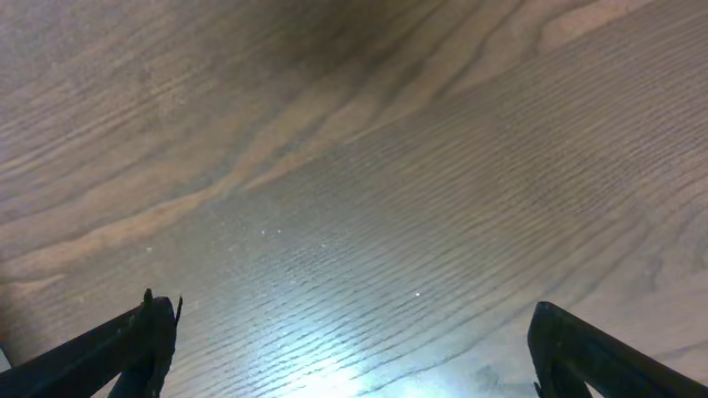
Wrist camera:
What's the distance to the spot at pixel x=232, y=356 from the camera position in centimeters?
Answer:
About 25.2 centimetres
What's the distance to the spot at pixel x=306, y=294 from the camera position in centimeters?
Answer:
About 24.9 centimetres
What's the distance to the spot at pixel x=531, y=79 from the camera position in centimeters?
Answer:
About 23.9 centimetres
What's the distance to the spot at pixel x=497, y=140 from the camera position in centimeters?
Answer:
About 24.2 centimetres
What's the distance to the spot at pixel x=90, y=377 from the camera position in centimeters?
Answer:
About 6.6 centimetres
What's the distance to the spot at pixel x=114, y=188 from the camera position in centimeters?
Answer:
About 24.7 centimetres
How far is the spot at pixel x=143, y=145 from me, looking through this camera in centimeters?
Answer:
About 24.5 centimetres
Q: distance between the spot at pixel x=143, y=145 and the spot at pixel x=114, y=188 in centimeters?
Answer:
About 3.7 centimetres
